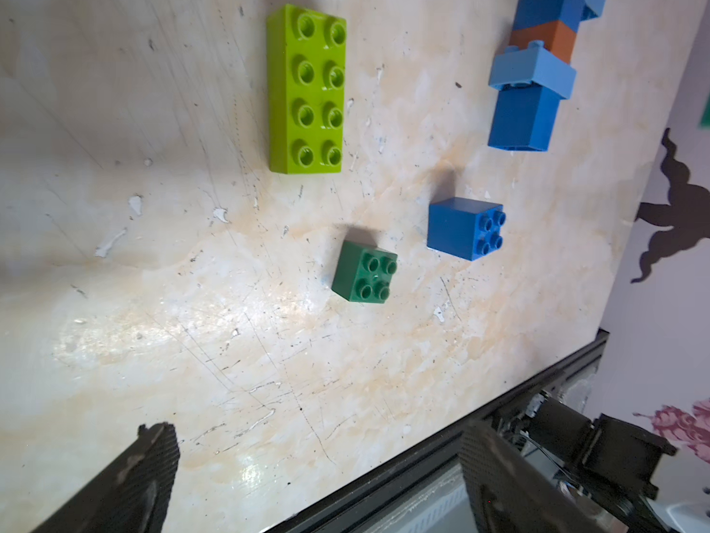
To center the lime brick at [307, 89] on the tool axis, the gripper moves 0.3 cm to the left and 8.7 cm up.
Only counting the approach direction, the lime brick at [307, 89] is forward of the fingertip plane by 9.7 cm.
